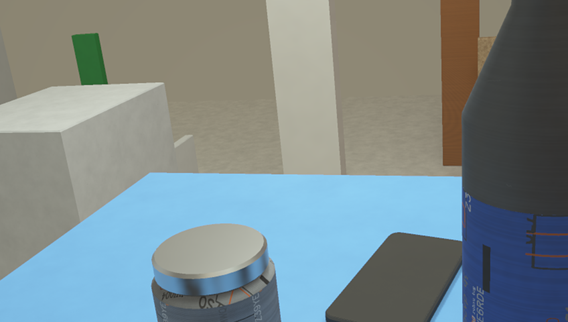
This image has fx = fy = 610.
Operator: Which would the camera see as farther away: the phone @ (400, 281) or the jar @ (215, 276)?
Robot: phone
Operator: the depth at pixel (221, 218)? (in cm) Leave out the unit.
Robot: 67.9
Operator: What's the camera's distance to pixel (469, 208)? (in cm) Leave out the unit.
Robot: 29.9
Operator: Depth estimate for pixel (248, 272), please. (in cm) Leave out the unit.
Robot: 36.6
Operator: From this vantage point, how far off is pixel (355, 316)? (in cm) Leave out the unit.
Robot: 45.9
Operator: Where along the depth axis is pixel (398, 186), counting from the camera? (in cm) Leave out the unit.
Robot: 71.6
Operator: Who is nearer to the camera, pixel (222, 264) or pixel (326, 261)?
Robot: pixel (222, 264)
